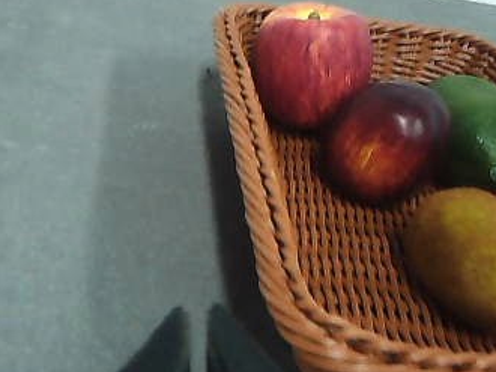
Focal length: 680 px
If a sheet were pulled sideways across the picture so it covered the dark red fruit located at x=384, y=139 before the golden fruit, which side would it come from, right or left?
left
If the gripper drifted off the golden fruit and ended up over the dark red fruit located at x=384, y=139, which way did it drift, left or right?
left
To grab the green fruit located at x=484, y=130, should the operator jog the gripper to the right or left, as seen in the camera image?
right
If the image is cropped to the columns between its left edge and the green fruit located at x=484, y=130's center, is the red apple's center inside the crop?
yes
